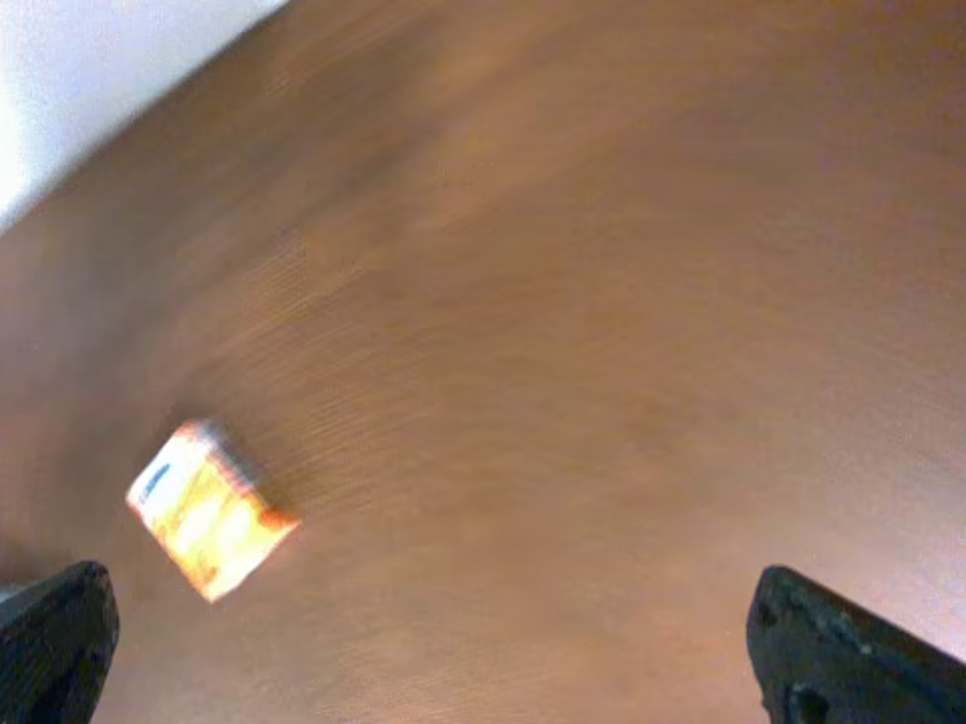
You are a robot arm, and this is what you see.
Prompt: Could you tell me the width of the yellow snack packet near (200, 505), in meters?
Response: roughly 0.081 m

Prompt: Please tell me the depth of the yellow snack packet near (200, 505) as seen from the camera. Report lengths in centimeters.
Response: It's about 34.3 cm away.

